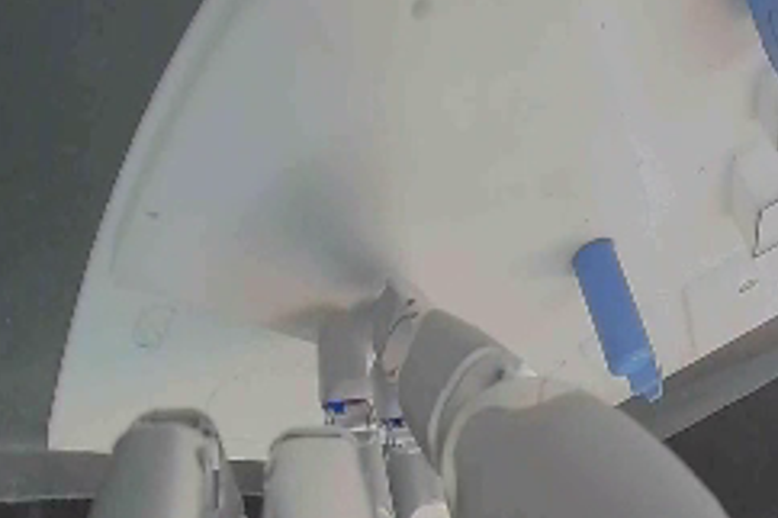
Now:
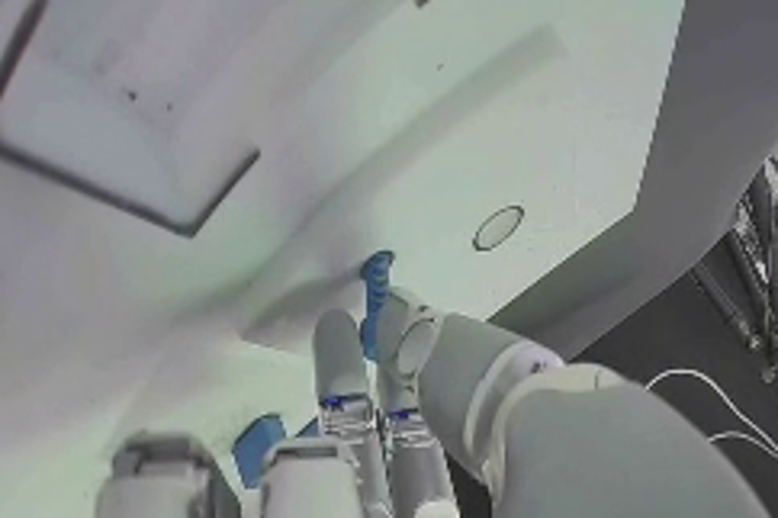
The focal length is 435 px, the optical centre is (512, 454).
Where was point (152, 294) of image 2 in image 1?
[684, 266]
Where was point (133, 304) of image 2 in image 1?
[676, 267]
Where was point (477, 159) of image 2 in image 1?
out of view
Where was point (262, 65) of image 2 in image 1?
out of view
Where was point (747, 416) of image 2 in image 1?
out of view
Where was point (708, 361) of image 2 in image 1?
out of view
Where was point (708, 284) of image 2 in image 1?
out of view
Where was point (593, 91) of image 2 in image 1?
out of view
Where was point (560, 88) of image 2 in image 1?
out of view
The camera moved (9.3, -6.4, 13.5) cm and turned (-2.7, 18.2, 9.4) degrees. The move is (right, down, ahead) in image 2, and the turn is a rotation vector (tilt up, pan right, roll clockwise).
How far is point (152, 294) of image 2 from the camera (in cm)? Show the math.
Match in image 1: (684, 266)
Lens distortion: too large to triangulate
Depth ≈ 8.2 cm
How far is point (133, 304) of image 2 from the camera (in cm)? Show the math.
Match in image 1: (676, 267)
Lens distortion: too large to triangulate
Depth ≈ 7.9 cm
